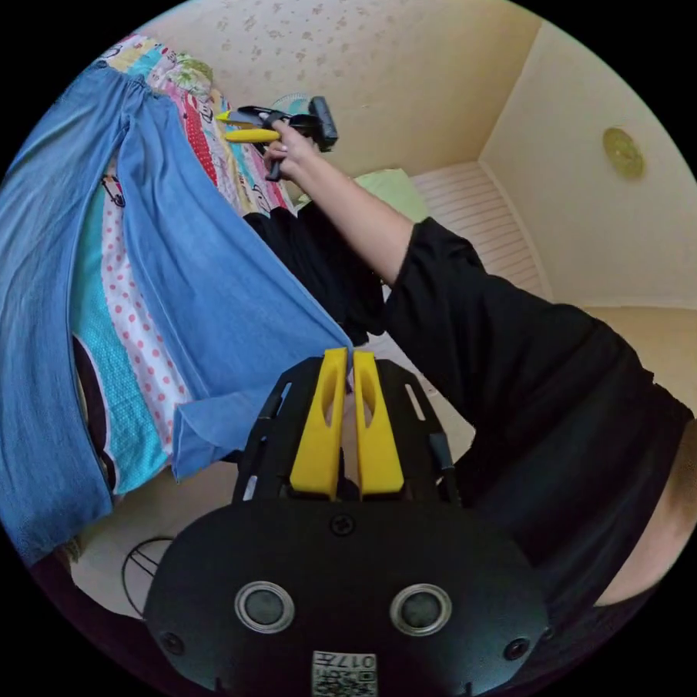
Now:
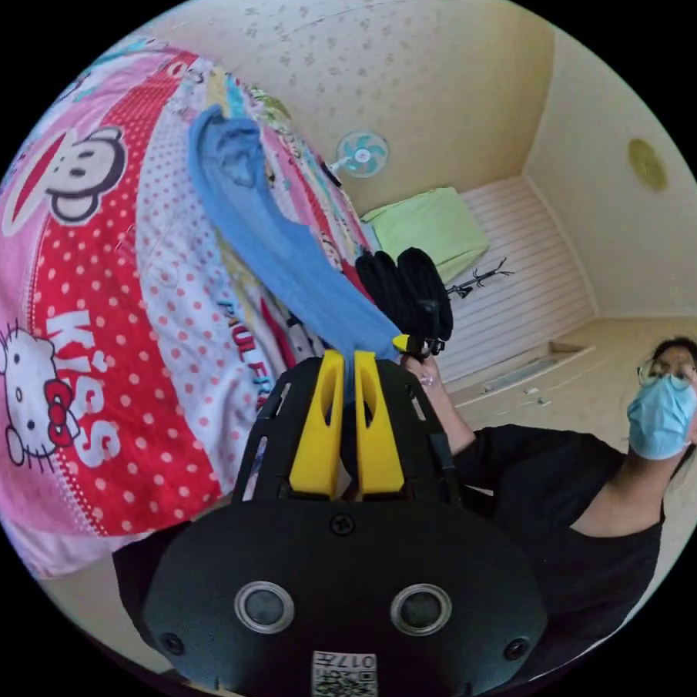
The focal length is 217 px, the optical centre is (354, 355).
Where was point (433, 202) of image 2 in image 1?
[379, 184]
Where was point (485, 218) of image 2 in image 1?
[436, 203]
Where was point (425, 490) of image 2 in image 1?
on the gripper
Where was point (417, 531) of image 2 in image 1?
on the gripper
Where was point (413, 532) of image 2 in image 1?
on the gripper
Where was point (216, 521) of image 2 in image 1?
on the gripper
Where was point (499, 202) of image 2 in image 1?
[452, 187]
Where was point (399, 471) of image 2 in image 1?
on the gripper
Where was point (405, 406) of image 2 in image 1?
on the gripper
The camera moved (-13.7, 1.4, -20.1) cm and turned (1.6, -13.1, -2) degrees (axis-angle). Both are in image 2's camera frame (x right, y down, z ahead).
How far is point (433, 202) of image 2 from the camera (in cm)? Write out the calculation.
In image 1: (379, 184)
Lens distortion: too large to triangulate
Estimated depth ≈ 170.3 cm
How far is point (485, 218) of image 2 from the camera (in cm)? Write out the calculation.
In image 1: (436, 203)
Lens distortion: too large to triangulate
Estimated depth ≈ 178.0 cm
